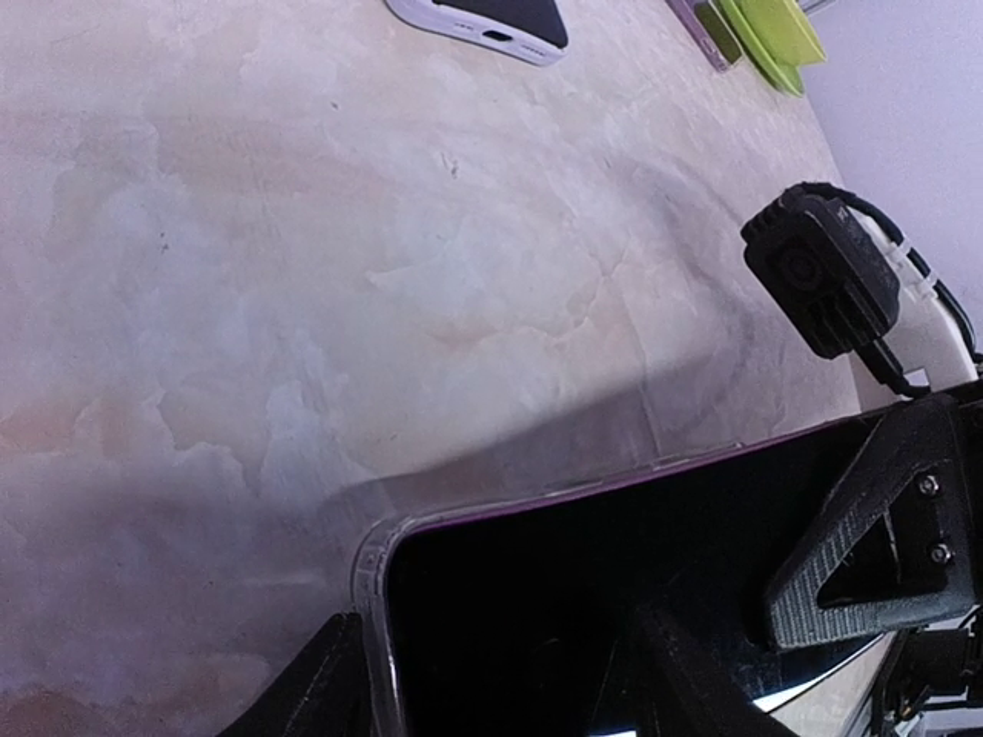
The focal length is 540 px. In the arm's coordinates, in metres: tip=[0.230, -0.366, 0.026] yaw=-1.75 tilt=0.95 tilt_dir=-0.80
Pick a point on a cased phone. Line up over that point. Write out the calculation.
Cased phone: at (524, 29)
Where the gripper would land: (496, 636)
Gap right in the image ≈ 0.020 m
Gap up in the image ≈ 0.175 m
Image right, in the arm's axes = (cos(yaw), sin(yaw)) = (cos(-1.75), sin(-1.75)) = (-0.178, -0.984)
Image up, in the arm's axes = (-sin(yaw), cos(yaw)) = (0.984, -0.178)
Move = gap right × image right + gap up × image up = 0.020 × (-0.178, -0.984) + 0.175 × (0.984, -0.178) = (0.169, -0.051) m
Goal = tip + move = (0.230, -0.366) + (0.169, -0.051) = (0.399, -0.417) m
Distance to move = √(0.169² + (-0.051)²) = 0.177 m
Already lined up (within 0.02 m)? 0.177 ≥ 0.02, so no
